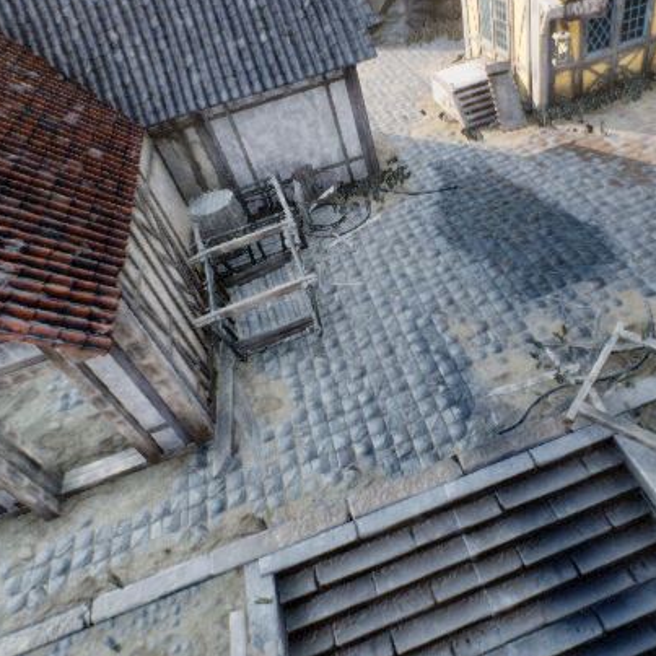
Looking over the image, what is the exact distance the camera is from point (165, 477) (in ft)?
25.4

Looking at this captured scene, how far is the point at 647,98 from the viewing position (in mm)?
10896

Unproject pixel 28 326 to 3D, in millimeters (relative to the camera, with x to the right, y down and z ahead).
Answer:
(-2571, -59, 4867)

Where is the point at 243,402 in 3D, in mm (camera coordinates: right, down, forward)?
(-1217, 1054, 8159)

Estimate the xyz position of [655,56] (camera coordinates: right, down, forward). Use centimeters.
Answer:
(780, -648, 1097)

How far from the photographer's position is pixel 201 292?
967 centimetres

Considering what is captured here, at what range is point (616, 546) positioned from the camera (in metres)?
6.15

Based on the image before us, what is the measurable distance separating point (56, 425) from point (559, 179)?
392 inches

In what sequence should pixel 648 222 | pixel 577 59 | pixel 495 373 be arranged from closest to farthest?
pixel 495 373
pixel 648 222
pixel 577 59

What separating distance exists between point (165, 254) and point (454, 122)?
8.02 m

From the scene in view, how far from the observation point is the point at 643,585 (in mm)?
6133

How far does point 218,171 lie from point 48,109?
3.45 metres

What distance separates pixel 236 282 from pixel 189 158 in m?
2.76

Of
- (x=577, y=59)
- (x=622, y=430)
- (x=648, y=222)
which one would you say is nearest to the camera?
(x=622, y=430)

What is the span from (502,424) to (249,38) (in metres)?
7.56

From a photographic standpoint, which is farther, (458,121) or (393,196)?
(458,121)

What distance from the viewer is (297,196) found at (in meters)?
10.3

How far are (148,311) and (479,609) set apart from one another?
527 cm

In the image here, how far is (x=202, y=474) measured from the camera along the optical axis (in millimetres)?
7595

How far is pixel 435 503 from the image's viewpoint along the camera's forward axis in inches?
250

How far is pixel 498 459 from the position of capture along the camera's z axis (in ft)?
21.0

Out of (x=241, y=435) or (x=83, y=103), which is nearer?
(x=241, y=435)

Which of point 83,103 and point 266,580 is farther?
point 83,103
